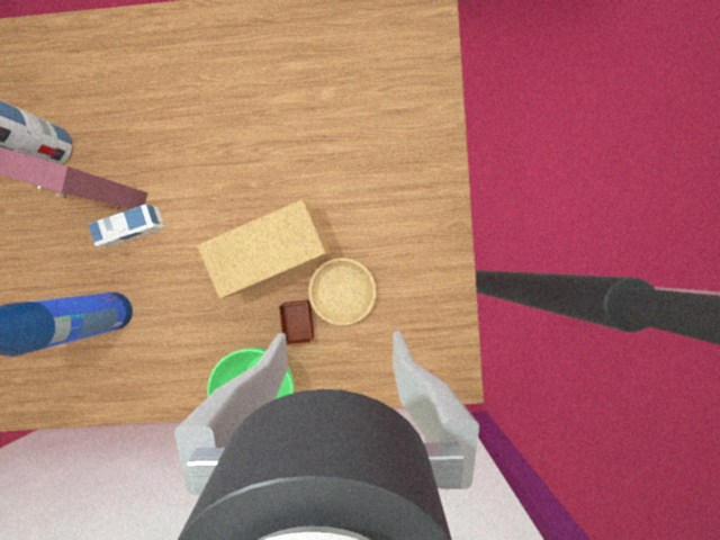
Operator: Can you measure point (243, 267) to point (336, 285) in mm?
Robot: 151
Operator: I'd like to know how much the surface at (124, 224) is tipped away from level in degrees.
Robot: 0
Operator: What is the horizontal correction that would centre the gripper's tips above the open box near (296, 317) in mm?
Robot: 114
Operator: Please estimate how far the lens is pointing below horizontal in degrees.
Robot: 88
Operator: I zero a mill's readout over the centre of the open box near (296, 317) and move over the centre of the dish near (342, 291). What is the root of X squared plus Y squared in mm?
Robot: 93
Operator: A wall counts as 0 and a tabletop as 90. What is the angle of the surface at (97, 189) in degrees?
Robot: 0
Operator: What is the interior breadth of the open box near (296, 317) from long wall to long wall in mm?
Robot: 45
